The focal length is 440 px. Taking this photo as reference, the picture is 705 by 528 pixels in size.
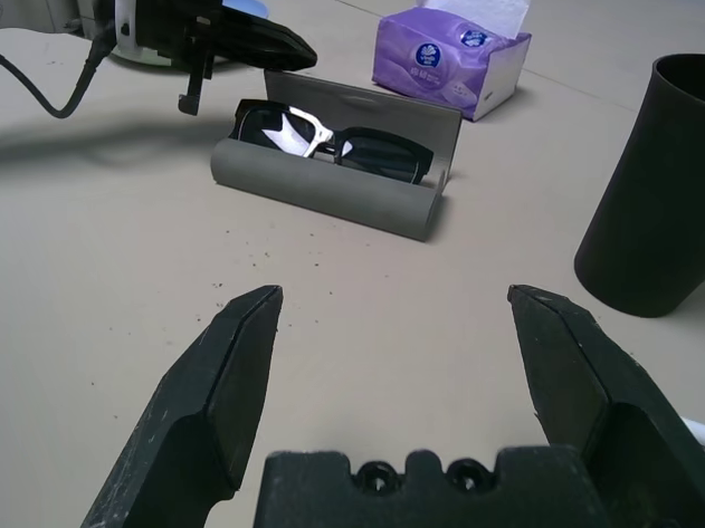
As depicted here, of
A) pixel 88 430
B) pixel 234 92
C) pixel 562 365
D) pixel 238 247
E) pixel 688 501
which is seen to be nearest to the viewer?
pixel 688 501

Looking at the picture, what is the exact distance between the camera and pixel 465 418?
0.617ft

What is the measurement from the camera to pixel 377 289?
24.0cm

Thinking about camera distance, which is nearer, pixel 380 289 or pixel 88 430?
pixel 88 430

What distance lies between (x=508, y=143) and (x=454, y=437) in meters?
0.28

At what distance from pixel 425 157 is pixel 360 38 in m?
0.33

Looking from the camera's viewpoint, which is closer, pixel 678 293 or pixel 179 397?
pixel 179 397

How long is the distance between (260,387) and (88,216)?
0.22 metres

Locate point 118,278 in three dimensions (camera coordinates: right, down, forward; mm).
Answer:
(-123, 8, 229)

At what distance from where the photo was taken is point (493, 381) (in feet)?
0.67

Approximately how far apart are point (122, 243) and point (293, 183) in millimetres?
107

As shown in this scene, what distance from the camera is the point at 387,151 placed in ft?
0.97

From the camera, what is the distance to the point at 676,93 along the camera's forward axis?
17.7cm

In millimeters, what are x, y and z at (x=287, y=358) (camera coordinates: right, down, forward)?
(-30, 44, 202)

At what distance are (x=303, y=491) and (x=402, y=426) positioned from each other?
0.439ft

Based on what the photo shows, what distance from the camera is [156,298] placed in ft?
0.73

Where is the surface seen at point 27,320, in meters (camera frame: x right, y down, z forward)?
(-0.153, 0.027, 0.204)

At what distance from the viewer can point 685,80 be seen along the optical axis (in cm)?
21.4

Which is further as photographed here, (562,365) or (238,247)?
(238,247)

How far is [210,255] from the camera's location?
9.76 inches

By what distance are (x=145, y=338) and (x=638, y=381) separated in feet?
0.63

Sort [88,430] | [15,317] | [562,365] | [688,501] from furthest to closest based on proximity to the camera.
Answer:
[15,317] → [88,430] → [562,365] → [688,501]

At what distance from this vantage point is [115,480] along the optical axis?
65mm
